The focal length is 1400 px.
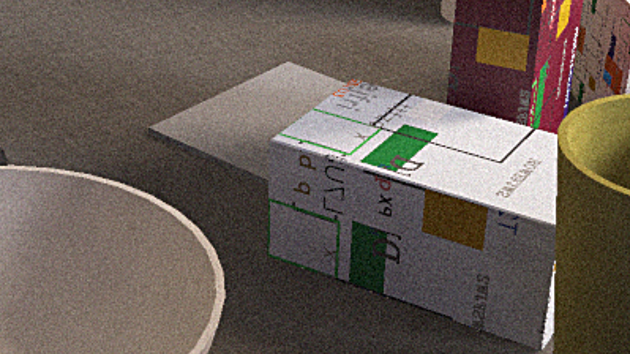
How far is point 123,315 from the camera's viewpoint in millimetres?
534

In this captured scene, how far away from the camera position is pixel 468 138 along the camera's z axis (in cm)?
58.1

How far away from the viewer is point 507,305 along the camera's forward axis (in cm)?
54.8

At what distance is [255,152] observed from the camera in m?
0.679

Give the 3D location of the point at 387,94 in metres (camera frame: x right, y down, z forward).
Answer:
(0.032, -0.036, 0.615)

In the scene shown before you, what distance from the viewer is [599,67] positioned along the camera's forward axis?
0.716 m

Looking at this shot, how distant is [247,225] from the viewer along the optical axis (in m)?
0.626

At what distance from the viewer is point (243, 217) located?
0.632m

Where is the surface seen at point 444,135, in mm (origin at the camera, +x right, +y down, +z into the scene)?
(54, -17, 583)

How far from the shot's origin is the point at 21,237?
0.557m

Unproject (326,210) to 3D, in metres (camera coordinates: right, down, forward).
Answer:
(0.005, 0.014, 0.575)

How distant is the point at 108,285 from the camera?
54.4 centimetres
